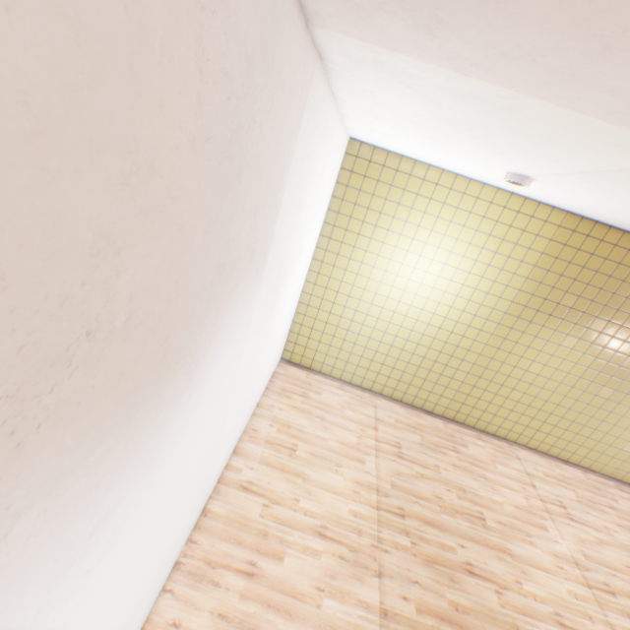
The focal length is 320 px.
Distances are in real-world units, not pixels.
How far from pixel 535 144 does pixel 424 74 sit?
1.11 meters

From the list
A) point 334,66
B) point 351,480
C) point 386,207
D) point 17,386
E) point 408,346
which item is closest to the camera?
point 17,386

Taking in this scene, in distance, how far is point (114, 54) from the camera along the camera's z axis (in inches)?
24.5

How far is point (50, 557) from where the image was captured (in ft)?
3.30

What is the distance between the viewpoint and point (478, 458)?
19.4 feet

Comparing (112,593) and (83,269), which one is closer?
(83,269)

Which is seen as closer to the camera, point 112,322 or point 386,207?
point 112,322

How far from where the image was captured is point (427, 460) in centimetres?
546

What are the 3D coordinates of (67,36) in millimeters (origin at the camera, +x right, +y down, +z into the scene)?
(-416, -467, 529)

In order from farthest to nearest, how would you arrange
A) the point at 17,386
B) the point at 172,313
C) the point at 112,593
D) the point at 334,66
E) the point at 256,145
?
the point at 334,66 > the point at 112,593 > the point at 256,145 > the point at 172,313 > the point at 17,386

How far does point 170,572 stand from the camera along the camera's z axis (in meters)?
3.04

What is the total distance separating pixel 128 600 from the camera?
2010 millimetres

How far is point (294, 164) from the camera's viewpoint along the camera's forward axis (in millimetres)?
2293

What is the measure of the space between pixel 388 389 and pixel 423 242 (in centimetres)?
312

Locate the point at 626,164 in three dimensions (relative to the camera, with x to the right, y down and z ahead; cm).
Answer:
(199, -96, 201)

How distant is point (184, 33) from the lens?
2.58 feet

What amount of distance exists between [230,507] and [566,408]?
6.52 m

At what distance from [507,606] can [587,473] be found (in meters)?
4.38

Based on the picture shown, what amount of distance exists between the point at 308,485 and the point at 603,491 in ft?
20.1

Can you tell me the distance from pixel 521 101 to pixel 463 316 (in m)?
4.75

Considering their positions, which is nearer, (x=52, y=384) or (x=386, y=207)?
(x=52, y=384)

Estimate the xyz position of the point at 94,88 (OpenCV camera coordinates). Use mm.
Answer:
(-424, -438, 607)

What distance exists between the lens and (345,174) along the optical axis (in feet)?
17.5
